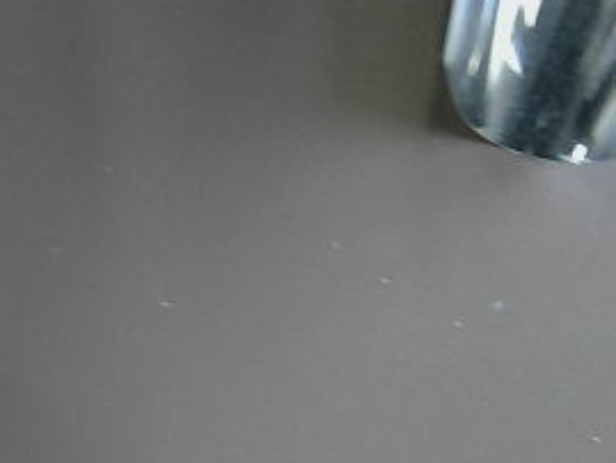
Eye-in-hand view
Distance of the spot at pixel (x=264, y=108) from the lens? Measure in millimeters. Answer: 319 mm from the camera.
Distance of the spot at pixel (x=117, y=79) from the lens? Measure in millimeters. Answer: 315 mm from the camera.
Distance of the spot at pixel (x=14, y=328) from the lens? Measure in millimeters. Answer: 315 mm from the camera.
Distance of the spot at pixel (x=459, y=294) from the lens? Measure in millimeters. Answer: 325 mm from the camera.
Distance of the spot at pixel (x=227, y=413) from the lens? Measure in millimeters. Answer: 320 mm from the camera.
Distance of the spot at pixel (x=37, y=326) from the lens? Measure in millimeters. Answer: 316 mm from the camera.
